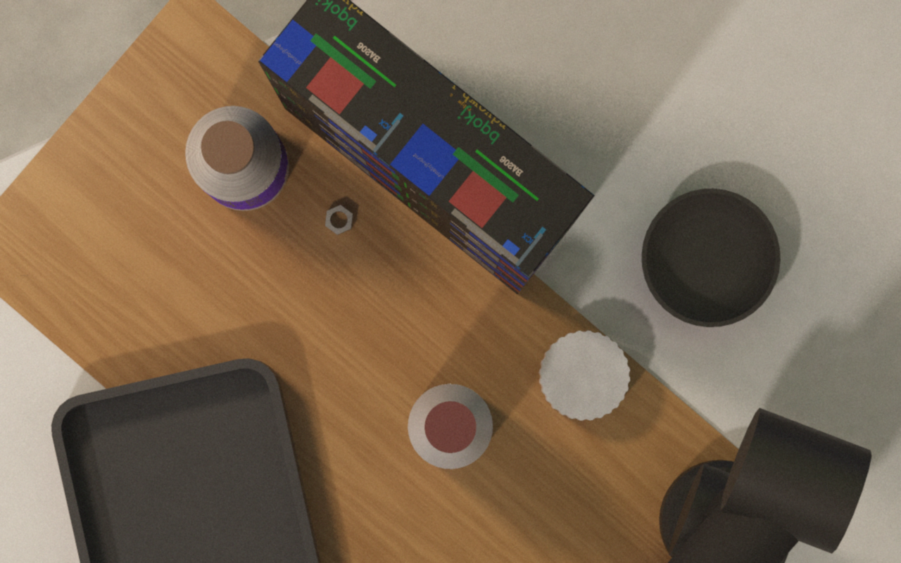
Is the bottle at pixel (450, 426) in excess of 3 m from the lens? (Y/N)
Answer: N.
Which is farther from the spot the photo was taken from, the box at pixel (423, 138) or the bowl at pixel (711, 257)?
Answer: The bowl.
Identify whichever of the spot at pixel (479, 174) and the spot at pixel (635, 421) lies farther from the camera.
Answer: The spot at pixel (635, 421).
